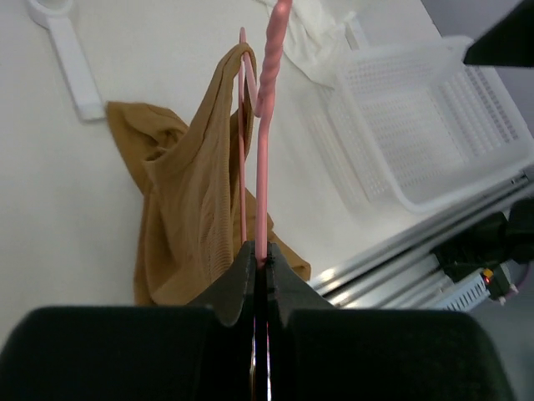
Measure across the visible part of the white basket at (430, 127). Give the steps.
Real size ≈ 26.5 cm
Edge pixels: (393, 47), (464, 198)
Size in the image = √((464 - 393)² + (198 - 47)²) = 167 px
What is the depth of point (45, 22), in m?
0.436
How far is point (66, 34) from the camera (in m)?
0.434
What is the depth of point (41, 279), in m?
0.367
